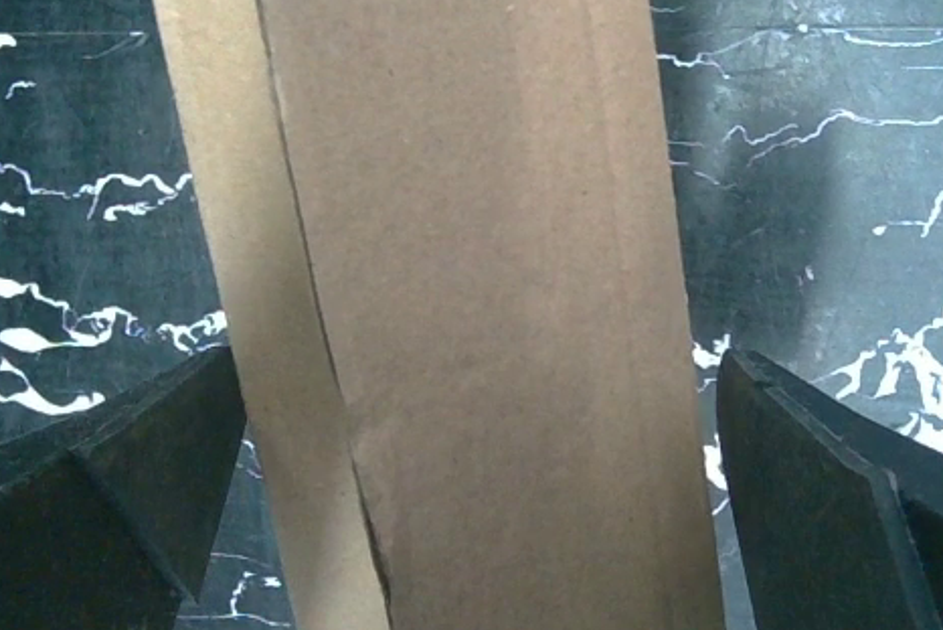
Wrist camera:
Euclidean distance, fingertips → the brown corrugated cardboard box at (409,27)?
7.1 centimeters

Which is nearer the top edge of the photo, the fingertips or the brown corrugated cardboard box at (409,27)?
the brown corrugated cardboard box at (409,27)

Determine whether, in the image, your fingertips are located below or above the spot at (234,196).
below

